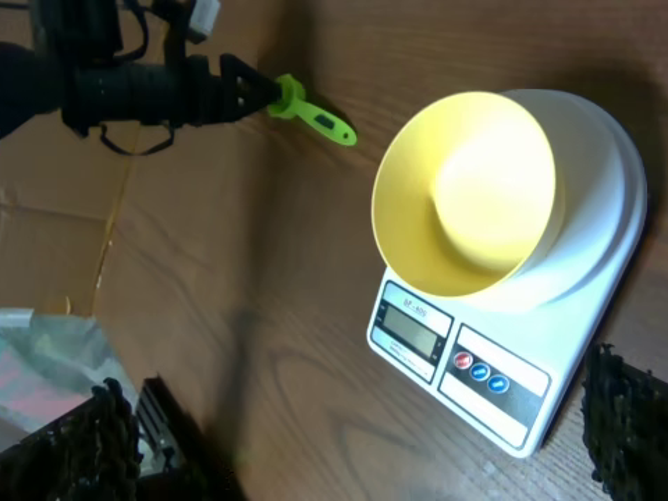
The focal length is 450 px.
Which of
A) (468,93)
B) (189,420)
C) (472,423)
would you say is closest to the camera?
(468,93)

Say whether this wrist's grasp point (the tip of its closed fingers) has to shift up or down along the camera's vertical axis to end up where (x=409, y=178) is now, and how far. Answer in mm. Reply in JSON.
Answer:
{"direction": "up", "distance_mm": 83}

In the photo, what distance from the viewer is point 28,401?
947 mm

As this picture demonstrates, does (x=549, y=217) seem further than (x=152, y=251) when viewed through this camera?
No

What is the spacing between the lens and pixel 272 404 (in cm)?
48.2

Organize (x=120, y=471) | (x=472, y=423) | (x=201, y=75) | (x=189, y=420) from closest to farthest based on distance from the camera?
(x=120, y=471) < (x=472, y=423) < (x=201, y=75) < (x=189, y=420)

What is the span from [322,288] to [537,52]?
0.272 metres

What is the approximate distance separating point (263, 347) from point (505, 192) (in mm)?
326

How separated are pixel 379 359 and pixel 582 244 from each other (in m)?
0.197

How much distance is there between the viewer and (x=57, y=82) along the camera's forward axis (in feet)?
1.220

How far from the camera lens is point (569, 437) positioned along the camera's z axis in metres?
0.271

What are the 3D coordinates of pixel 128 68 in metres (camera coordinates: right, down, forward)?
(-0.192, -0.170, 0.422)

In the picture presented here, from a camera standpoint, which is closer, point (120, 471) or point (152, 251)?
point (120, 471)

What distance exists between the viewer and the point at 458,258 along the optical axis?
0.295 metres

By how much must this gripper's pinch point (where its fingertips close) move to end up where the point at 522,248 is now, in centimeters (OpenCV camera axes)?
(11.0, -3.6, 16.9)

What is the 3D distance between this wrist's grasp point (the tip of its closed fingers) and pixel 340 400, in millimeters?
333

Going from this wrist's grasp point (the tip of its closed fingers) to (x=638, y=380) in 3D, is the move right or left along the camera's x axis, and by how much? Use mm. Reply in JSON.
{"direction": "right", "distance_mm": 52}

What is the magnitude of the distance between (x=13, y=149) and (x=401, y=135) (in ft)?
2.513

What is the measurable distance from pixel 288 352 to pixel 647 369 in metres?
0.319

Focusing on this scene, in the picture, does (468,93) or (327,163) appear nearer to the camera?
(468,93)

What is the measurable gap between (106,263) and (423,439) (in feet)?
2.577

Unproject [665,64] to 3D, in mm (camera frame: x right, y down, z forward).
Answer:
(195, -109, 258)

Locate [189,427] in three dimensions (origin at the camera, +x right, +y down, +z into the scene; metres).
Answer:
(-0.189, 0.233, 0.596)

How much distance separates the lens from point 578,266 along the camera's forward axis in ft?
0.807

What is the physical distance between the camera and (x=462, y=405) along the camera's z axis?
0.309m

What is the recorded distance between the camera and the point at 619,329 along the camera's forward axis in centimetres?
25.9

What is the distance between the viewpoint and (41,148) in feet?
2.592
